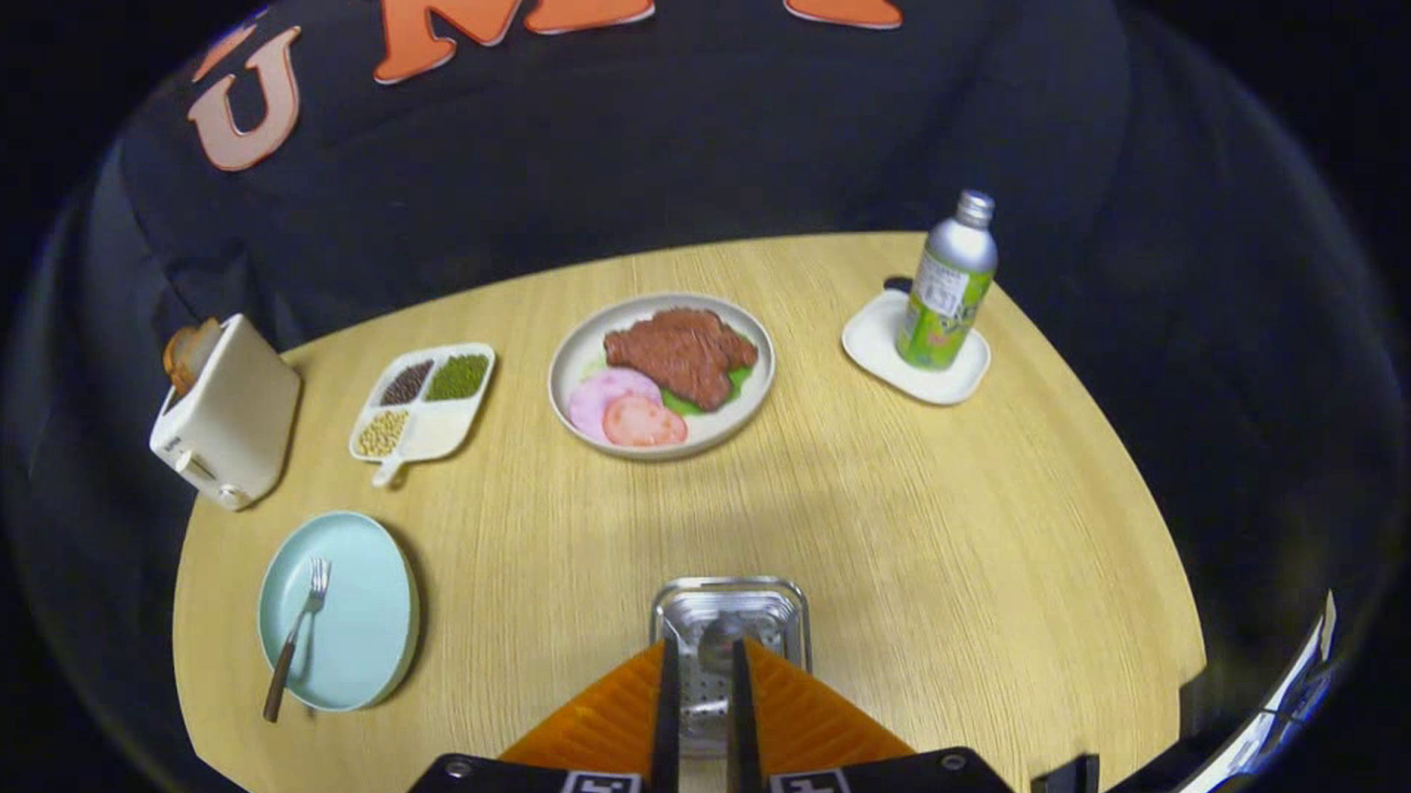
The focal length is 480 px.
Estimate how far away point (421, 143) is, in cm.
42.1
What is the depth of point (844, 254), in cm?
55.7
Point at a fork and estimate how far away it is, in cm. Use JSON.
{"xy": [321, 564], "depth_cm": 33.8}
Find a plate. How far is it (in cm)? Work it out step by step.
Position in the image: (577, 362)
Opposite edges: (549, 375), (772, 375)
Span in the image = 772 - 549 = 223 px
Physical span ~ 20.7 cm
Depth = focal length * physical span / span in the image = 480 * 20.7 / 223 = 44.6 cm
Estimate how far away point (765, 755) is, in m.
0.080
